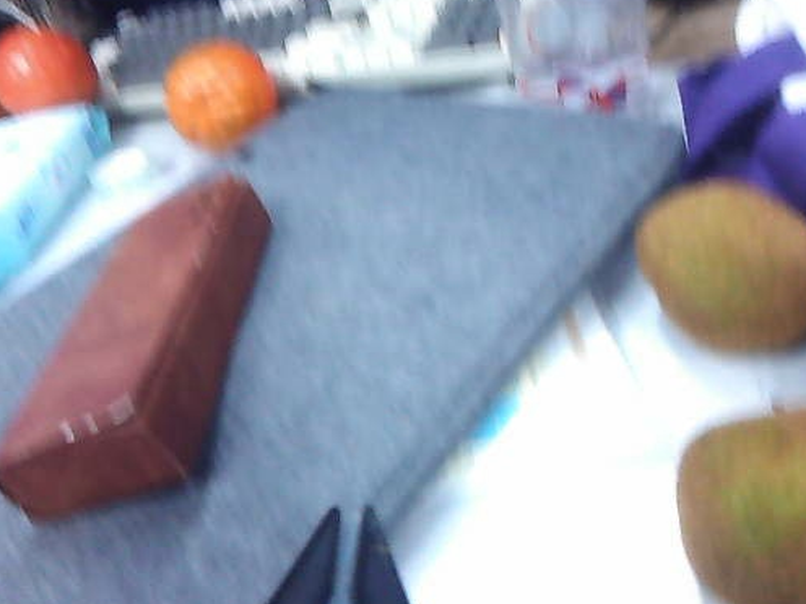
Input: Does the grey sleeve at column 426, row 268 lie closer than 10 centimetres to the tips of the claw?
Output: No
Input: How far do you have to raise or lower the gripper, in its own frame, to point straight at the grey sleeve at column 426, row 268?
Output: Down 9.0 centimetres
